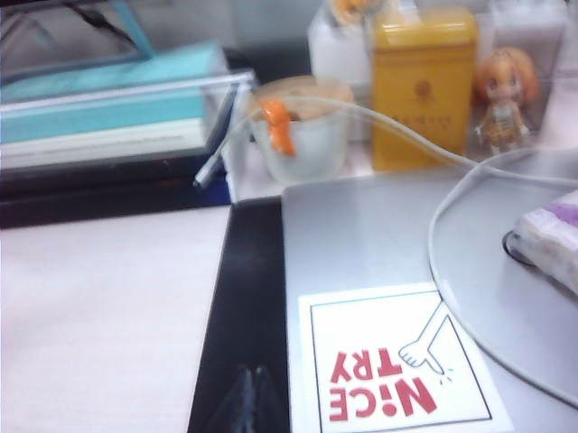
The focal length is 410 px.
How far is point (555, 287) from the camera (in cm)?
23.9
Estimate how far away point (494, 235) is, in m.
0.283
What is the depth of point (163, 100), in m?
0.386
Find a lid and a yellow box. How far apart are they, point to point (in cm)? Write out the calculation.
Lid: pixel (440, 26), depth ≈ 34.0 cm
Yellow box: pixel (424, 54), depth ≈ 33.6 cm
Gap across the image ≈ 2.8 cm
Depth gap = 34.0 - 33.6 = 0.4 cm
Straight-line distance = √(gap across the image² + depth gap²) = √(2.8² + 0.4²) = 2.8 cm
